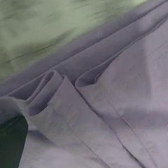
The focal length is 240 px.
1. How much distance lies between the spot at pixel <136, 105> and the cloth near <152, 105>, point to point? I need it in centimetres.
approximately 1.2 centimetres
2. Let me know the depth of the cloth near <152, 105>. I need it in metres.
approximately 0.169 metres
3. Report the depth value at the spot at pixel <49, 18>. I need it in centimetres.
approximately 13.2 centimetres
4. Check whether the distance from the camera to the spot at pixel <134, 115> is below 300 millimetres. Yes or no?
yes
